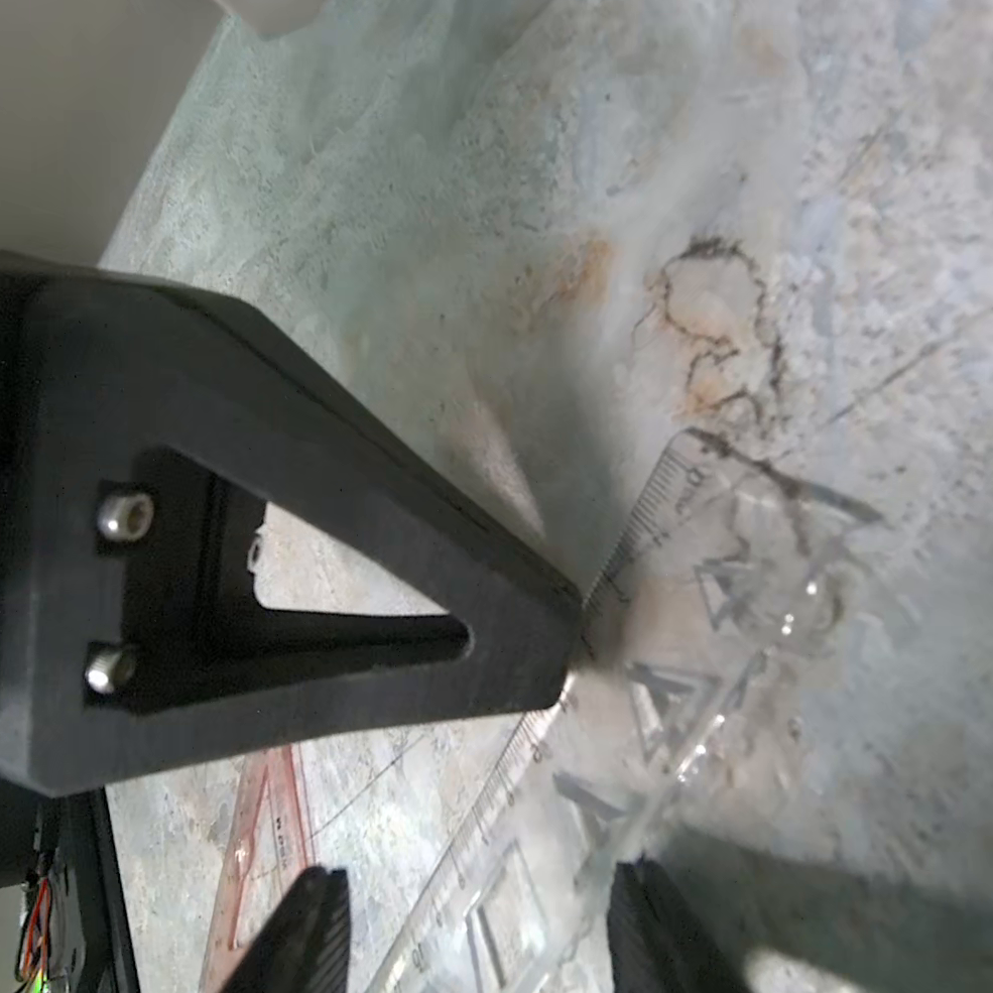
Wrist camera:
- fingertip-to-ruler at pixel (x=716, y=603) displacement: 33 millimeters right / 37 millimeters up / 14 millimeters forward.
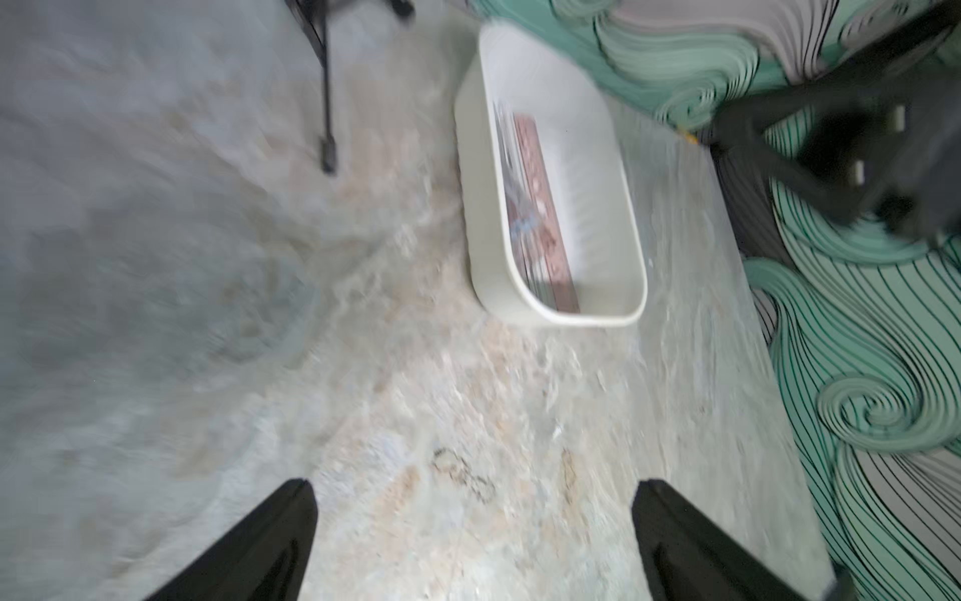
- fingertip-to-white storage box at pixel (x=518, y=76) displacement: 44 millimeters right / 127 millimeters up / 326 millimeters forward.
